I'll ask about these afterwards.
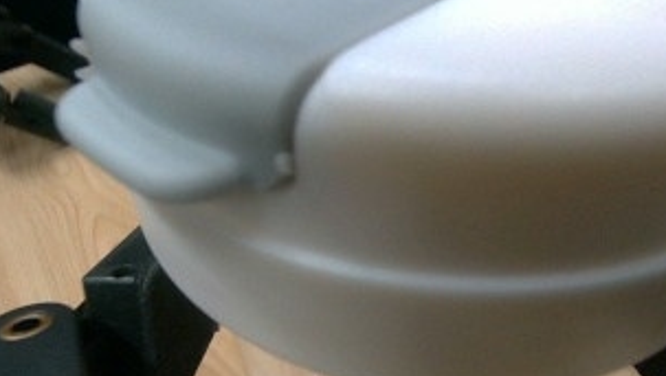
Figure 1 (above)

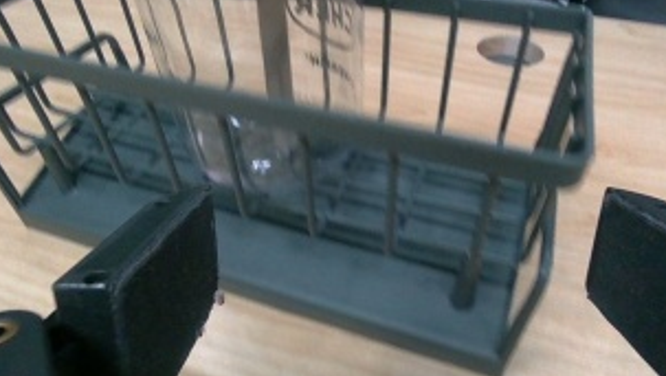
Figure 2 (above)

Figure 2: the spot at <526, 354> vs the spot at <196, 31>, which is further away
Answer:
the spot at <526, 354>
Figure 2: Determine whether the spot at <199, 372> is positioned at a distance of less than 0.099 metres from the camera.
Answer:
no
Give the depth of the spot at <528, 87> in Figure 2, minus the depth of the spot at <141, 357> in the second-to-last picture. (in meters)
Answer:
0.25 metres
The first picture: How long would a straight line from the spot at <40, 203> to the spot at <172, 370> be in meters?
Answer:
0.25 metres
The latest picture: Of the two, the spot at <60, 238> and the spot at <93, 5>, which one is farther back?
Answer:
the spot at <93, 5>
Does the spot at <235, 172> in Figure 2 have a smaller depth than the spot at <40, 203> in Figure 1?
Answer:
yes
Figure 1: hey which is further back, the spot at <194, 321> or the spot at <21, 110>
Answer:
the spot at <21, 110>
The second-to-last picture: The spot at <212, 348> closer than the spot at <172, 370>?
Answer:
no
